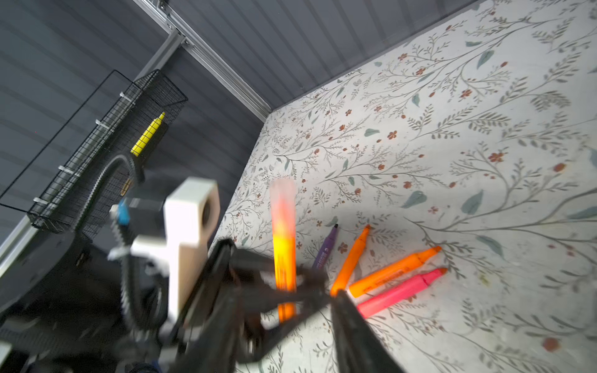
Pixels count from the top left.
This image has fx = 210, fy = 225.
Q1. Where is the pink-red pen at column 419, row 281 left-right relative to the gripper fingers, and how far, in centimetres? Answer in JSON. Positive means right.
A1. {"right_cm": 14.6}

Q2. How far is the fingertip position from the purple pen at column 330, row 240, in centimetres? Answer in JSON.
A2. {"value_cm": 25.7}

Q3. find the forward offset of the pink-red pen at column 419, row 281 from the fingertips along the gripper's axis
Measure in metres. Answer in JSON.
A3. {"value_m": 0.094}

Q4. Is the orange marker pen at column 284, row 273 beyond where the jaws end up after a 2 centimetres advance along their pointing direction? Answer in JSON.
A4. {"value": true}

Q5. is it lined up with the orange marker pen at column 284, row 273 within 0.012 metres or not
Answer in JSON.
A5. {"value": false}

